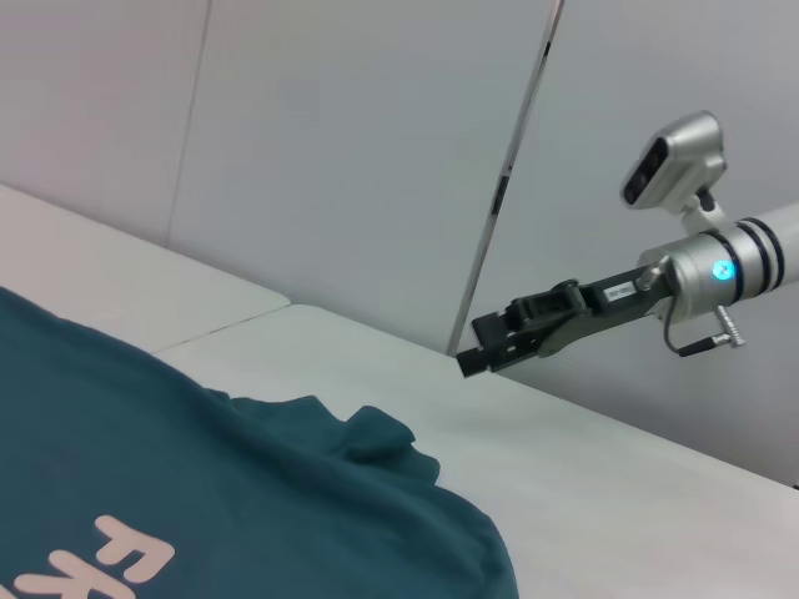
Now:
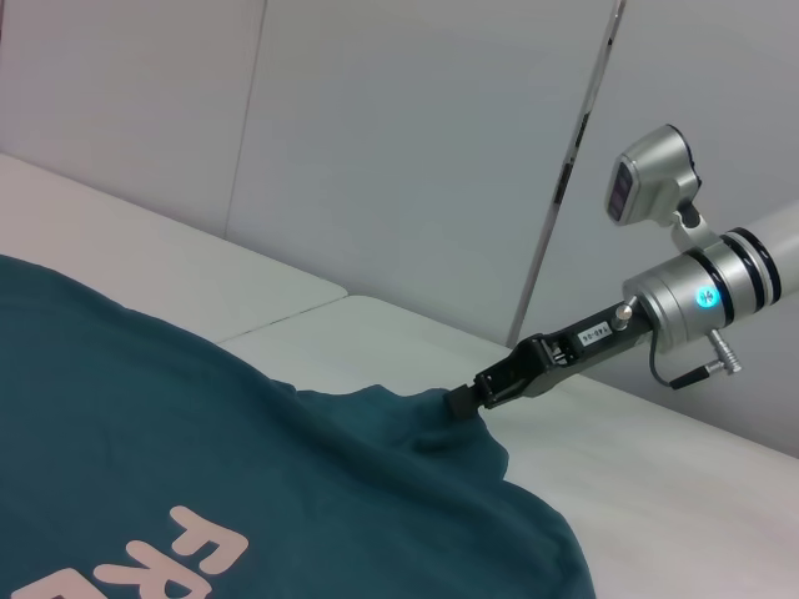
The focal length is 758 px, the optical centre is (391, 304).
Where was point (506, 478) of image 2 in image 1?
[437, 484]
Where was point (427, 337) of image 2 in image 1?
[368, 346]
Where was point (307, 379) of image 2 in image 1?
[242, 388]
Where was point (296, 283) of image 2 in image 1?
[237, 293]
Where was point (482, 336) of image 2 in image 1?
[423, 345]
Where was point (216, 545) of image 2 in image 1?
[142, 554]
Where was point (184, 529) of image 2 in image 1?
[109, 539]
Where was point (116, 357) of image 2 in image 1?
[47, 367]
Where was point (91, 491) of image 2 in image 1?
[15, 501]
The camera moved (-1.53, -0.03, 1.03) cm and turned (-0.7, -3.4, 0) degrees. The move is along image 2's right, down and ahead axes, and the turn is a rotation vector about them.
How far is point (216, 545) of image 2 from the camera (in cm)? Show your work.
Same point in image 1: (142, 554)
Lens distortion: small
Without the rotation = (142, 554) rotated by (0.7, 3.4, 0) degrees = (192, 540)
Disparity in x = 192 - 216 = -24 px
Pixels from centre = 192 - 391 = -199 px
Depth = (focal length × move right - pixels from centre × move ahead) / disparity = (758 × (-1.53) - (-199) × 1.03) / (-24) = (-1159.74 - (-204.97)) / (-24) = -954.77 / (-24) = 39.8 cm
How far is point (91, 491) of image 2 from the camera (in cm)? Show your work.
Same point in image 1: (15, 501)
Lens distortion: small
Without the rotation = (15, 501) rotated by (0.7, 3.4, 0) degrees = (71, 486)
Disparity in x = 71 - 91 = -20 px
Pixels from centre = 71 - 391 = -320 px
Depth = (focal length × move right - pixels from centre × move ahead) / disparity = (758 × (-1.53) - (-320) × 1.03) / (-20) = (-1159.74 - (-329.6)) / (-20) = -830.14 / (-20) = 41.5 cm
